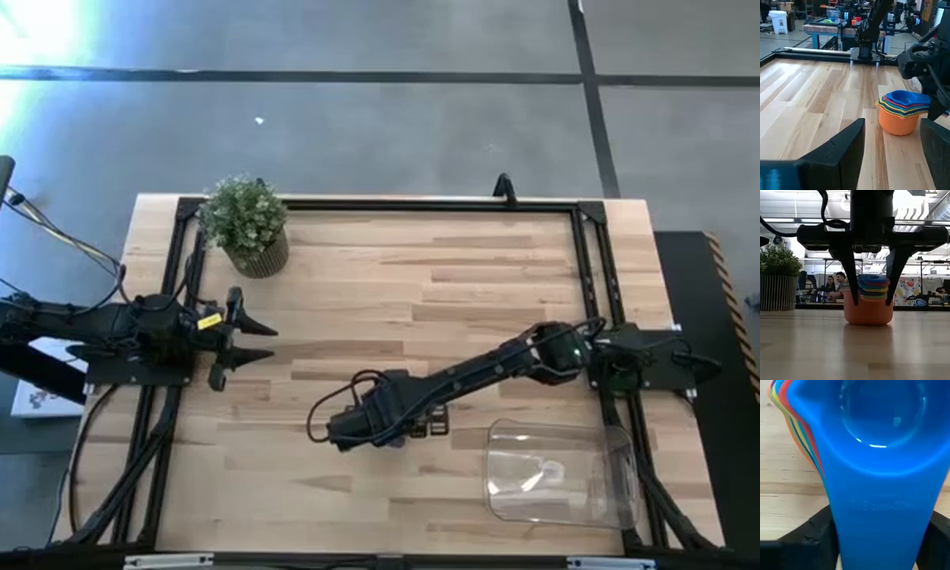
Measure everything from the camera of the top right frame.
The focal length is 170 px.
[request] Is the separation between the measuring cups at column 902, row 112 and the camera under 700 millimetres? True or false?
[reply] true
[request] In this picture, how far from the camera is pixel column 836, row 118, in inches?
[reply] approximately 15.5 inches
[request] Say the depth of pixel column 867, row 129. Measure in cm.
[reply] approximately 36.0 centimetres
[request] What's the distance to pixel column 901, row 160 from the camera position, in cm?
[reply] approximately 28.8 centimetres
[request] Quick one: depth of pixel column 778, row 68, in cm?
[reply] approximately 66.5 centimetres
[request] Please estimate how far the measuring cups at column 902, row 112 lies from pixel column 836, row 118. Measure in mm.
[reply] approximately 155 millimetres
